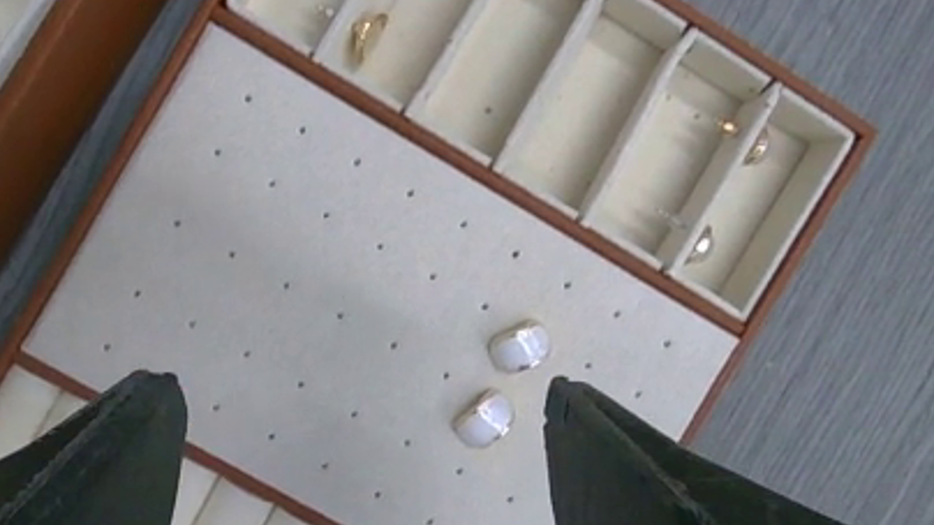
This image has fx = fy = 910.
### Do we move right or left to line up with the jewelry tray seen at [313, 232]? Use a full sentence.
In the photo, the jewelry tray seen at [313, 232] is found to the left of the gripper.

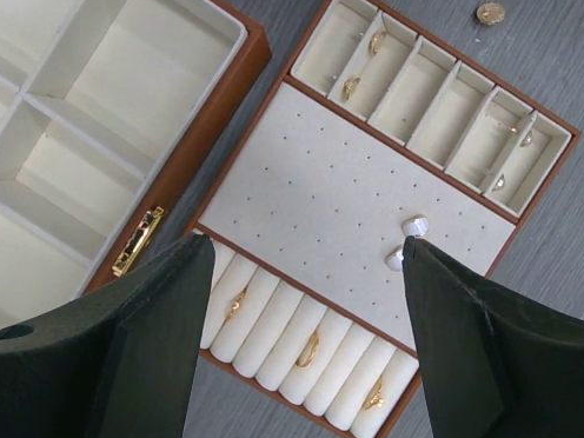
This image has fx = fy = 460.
### Do we move right or left to line up with the cream-lined jewelry tray seen at [351, 186]? Use a full sentence.
In the photo, the cream-lined jewelry tray seen at [351, 186] is found to the right of the gripper.

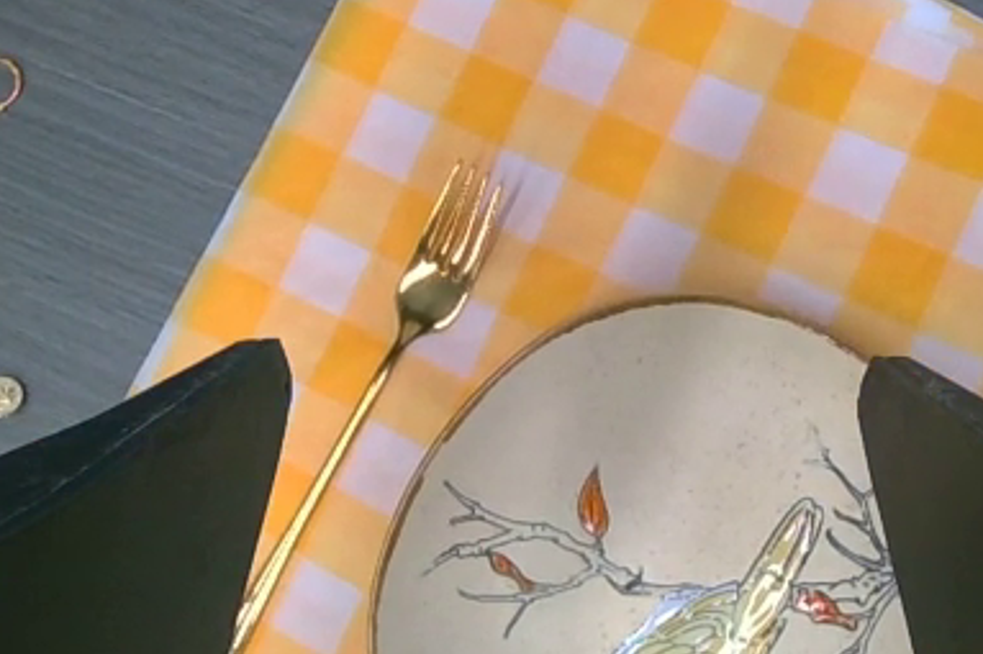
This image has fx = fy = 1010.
### Do we move right or left to line up with the bird plate seen at [660, 486]? Use a full sentence.
In the photo, the bird plate seen at [660, 486] is found to the right of the gripper.

